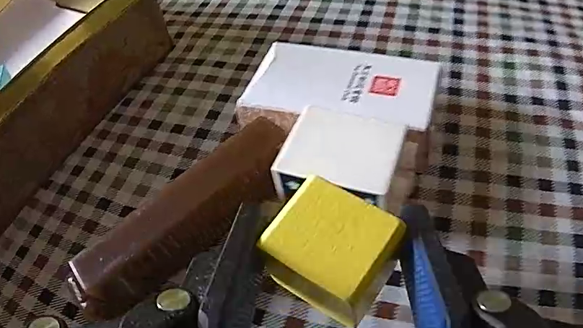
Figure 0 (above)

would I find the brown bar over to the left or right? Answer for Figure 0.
left
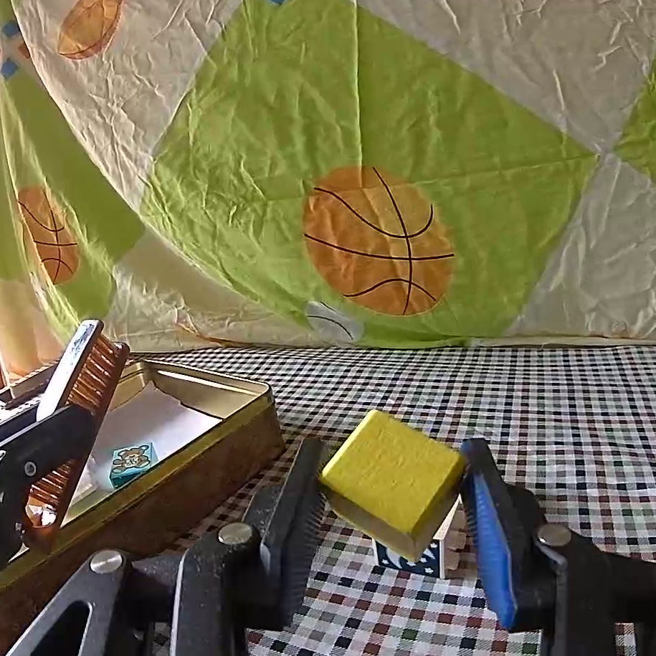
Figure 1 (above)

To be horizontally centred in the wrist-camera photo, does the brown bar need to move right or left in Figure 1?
right
